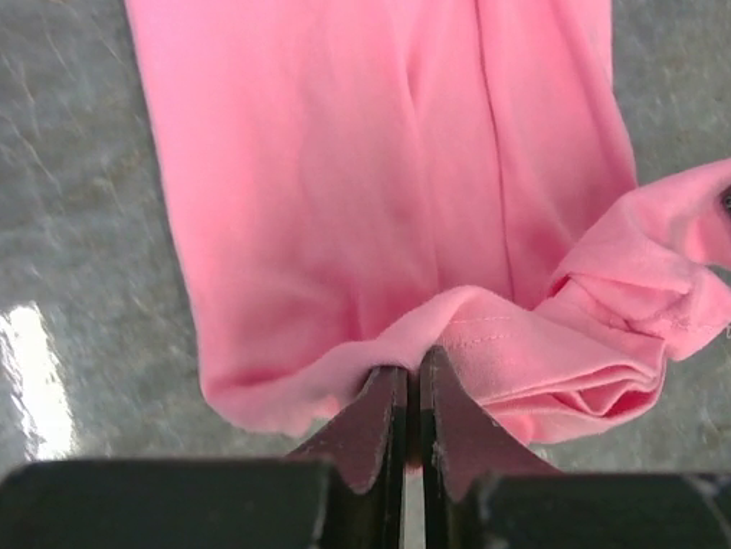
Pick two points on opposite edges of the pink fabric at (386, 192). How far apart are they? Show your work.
Actual size ≈ 20.4 cm
Endpoints: (166, 192), (718, 192)
Size in the image = 718 − 166 = 552 px
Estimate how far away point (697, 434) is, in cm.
33.1
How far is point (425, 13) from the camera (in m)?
0.251
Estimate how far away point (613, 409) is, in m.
0.174
